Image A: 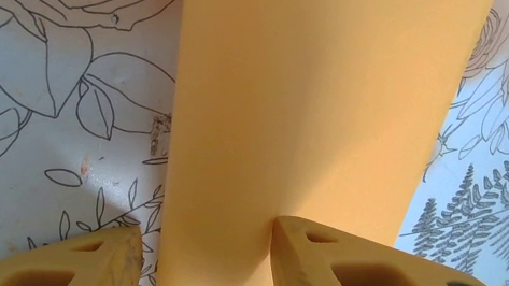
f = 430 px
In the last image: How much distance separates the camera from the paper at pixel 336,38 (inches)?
~3.5 in
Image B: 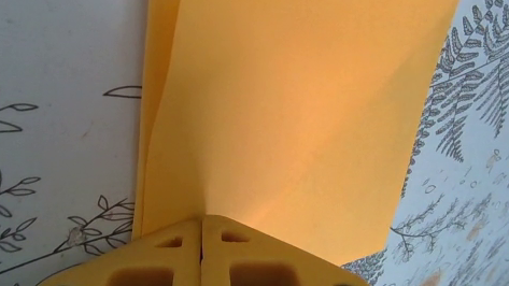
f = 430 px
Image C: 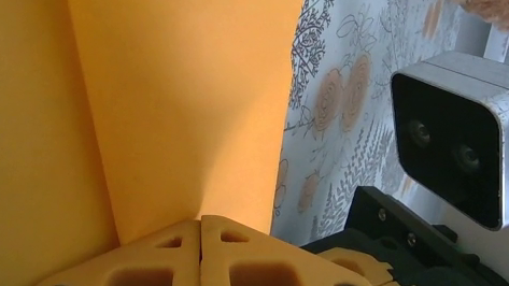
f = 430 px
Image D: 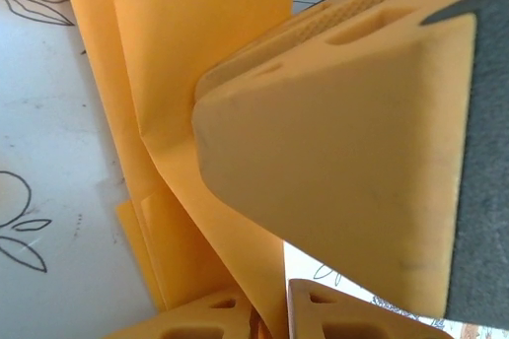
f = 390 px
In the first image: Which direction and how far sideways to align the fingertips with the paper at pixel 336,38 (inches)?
1.1 in to the right
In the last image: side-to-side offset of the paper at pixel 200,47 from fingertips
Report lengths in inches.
0.5 in to the left
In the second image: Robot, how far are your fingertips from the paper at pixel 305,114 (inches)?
~1.4 in
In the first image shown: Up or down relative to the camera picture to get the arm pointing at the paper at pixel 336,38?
up
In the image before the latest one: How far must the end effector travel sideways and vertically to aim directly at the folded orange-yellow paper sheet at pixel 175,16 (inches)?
0.2 in to the left and 2.0 in up
